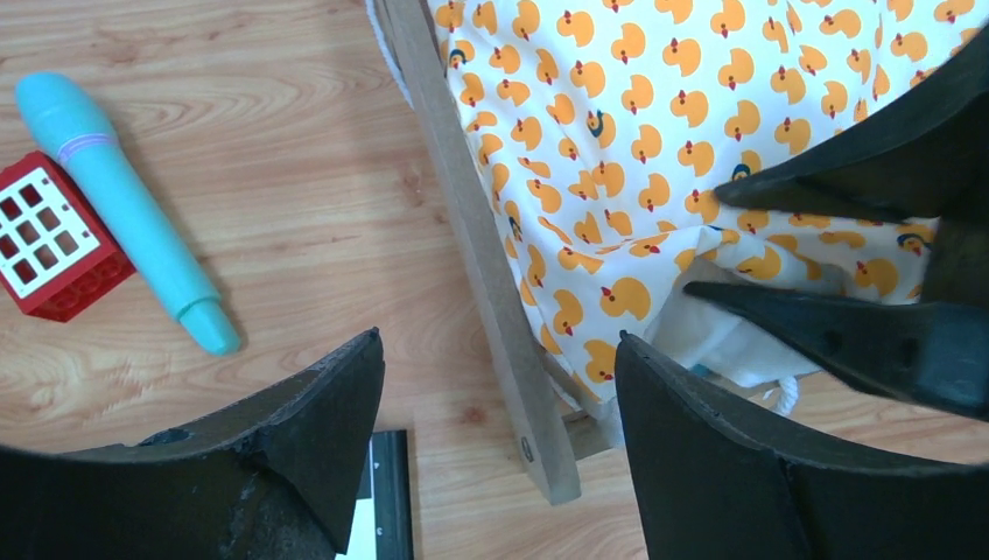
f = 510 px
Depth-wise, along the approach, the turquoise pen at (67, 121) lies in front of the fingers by 211 mm.
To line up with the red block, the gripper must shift left.
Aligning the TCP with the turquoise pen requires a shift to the left.
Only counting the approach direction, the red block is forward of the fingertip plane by 129 mm.
